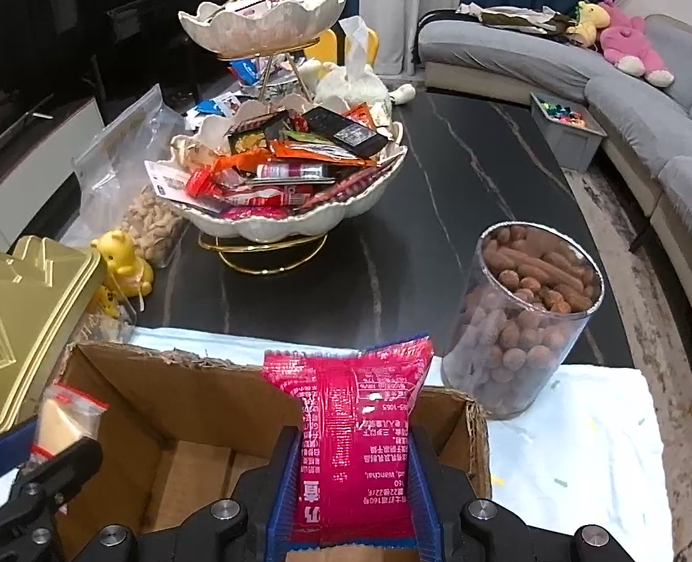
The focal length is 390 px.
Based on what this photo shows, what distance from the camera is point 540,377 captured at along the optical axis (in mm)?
259

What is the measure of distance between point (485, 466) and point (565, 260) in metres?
0.187

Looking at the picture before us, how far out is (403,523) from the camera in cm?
9.3

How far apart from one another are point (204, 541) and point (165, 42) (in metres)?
2.019

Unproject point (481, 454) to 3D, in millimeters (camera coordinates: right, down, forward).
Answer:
(60, 74, 149)

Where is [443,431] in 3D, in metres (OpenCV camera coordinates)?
(0.052, 0.079, 0.190)

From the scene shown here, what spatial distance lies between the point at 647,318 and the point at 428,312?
90.7cm

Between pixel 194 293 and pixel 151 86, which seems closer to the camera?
pixel 194 293

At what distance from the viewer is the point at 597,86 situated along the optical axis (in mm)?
1197

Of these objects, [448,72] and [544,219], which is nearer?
[544,219]

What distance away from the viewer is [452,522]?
0.211 feet

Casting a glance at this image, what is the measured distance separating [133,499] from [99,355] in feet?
0.431

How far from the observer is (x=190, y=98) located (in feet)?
6.406

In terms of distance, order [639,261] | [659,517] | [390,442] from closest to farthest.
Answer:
1. [390,442]
2. [659,517]
3. [639,261]

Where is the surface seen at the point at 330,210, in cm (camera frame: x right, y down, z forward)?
(-1.4, -6.3, 34.0)

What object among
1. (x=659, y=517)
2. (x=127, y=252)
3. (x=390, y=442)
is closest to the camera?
(x=390, y=442)

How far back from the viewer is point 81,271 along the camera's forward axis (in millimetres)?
298

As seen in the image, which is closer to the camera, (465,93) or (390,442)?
(390,442)

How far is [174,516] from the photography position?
0.794ft

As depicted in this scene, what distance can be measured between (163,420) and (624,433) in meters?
0.408

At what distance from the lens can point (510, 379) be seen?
265 millimetres

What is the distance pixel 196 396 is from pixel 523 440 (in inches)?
10.38

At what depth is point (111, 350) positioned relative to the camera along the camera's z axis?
0.188 m
